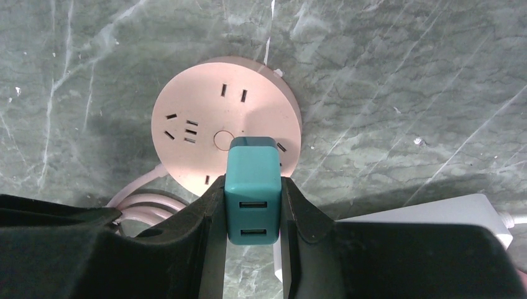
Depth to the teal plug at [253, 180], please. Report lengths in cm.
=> Maybe 12.0 centimeters.
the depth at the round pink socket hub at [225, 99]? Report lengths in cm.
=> 16.6 centimeters from the camera.
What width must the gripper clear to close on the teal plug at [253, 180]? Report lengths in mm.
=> Best guess: 24 millimeters.
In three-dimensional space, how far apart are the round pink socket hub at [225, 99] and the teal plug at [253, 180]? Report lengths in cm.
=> They're about 6.6 centimeters apart.
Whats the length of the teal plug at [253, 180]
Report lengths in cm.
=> Roughly 5.4 centimeters.
